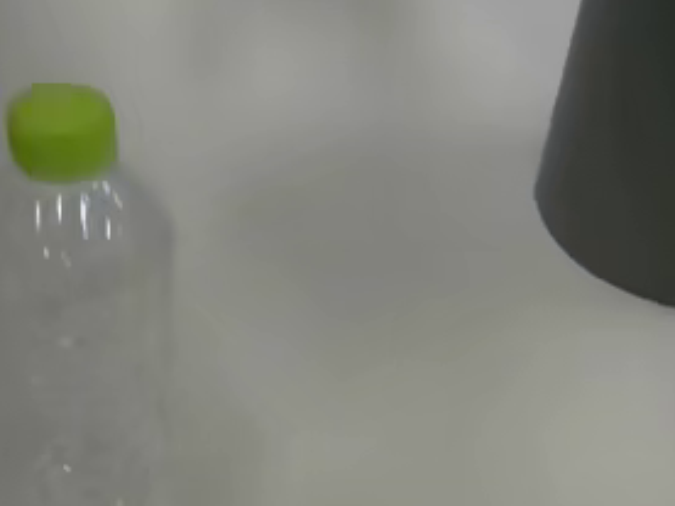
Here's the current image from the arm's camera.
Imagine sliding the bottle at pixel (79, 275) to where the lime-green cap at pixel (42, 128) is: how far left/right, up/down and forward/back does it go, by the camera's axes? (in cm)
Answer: left 0.5, then up 4.1, then back 2.3
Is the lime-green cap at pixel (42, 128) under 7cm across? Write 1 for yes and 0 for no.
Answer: 1
